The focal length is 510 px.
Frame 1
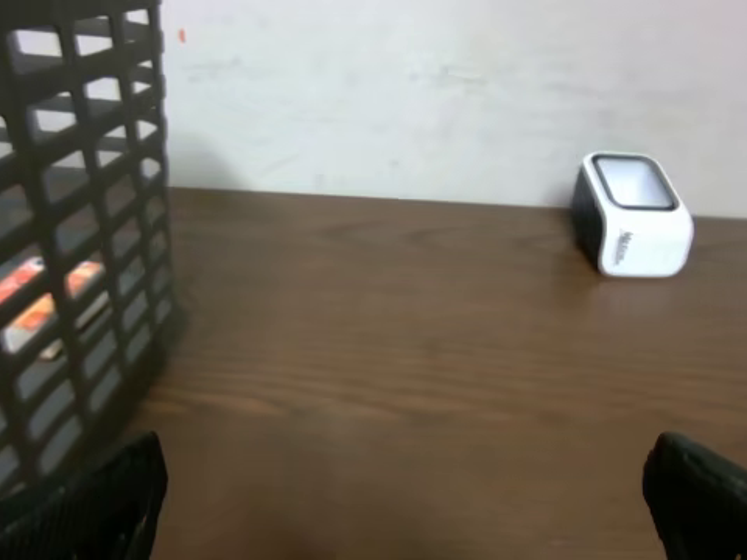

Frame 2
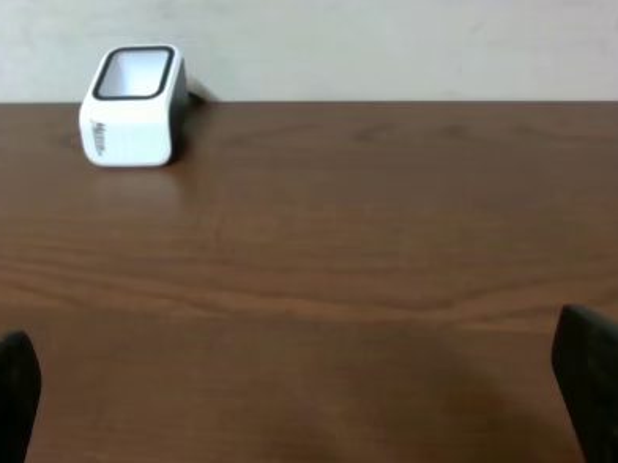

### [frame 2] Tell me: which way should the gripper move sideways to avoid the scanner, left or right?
Right.

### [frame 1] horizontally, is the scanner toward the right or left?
Right.

